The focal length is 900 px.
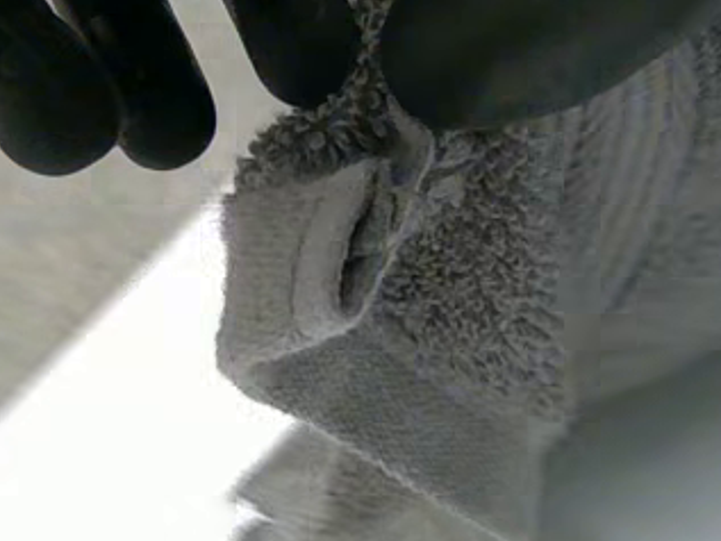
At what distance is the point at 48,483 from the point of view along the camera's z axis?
1.946 ft

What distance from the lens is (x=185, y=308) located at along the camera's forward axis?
2.148 ft

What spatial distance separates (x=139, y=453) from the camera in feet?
1.77

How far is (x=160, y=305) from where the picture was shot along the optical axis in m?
0.69

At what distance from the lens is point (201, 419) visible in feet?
1.72

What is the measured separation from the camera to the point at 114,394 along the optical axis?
62.3 cm

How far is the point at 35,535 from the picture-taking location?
55.3 centimetres

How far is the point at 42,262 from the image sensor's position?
73.9cm

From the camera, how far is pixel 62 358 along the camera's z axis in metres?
0.74
